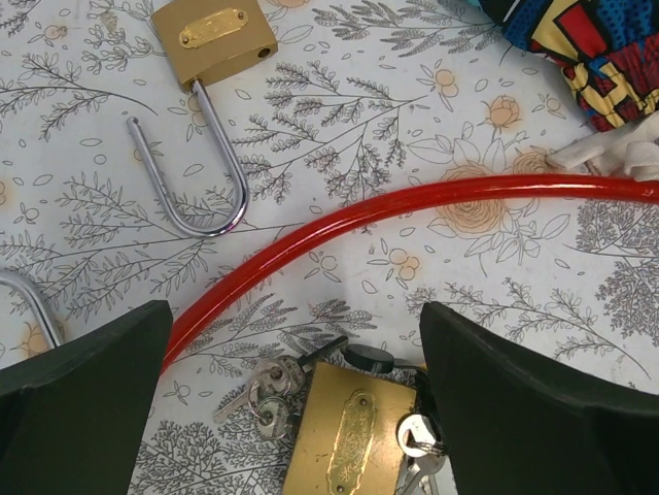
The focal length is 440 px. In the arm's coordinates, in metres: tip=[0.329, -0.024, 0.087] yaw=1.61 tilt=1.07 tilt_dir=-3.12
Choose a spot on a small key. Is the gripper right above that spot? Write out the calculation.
Small key: pixel (273, 409)
Spot straight below the gripper: (292, 318)
Error right in the picture ~ -0.009 m
Error up in the picture ~ -0.044 m
Picture right, in the arm's axes = (cos(yaw), sin(yaw)) = (cos(1.61), sin(1.61)) = (-0.039, 0.999)
Picture up, in the arm's axes = (-sin(yaw), cos(yaw)) = (-0.999, -0.039)
Move = error right * picture right + error up * picture up = -0.009 * (-0.039, 0.999) + (-0.044) * (-0.999, -0.039) = (0.044, -0.007) m
Goal = tip + move = (0.329, -0.024) + (0.044, -0.007) = (0.373, -0.031) m
Distance to move = sqrt(0.044**2 + (-0.007)**2) = 0.045 m
Lined up (within 0.02 m)? 0.045 >= 0.02, so no
